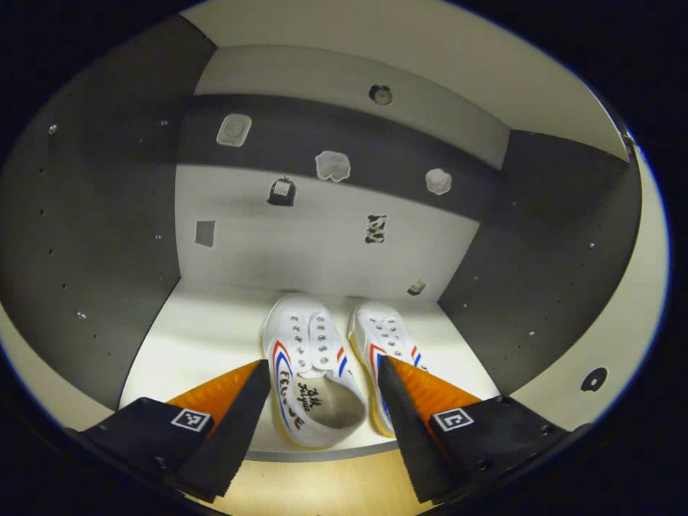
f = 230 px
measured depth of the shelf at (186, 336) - 0.206 m
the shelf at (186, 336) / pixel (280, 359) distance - 0.122 m
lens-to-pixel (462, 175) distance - 0.315 m
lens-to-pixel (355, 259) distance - 0.360 m
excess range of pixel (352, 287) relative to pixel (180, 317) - 0.161 m
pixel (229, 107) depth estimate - 0.199 m
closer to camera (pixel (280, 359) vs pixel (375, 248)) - pixel (280, 359)
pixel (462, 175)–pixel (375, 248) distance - 0.200 m
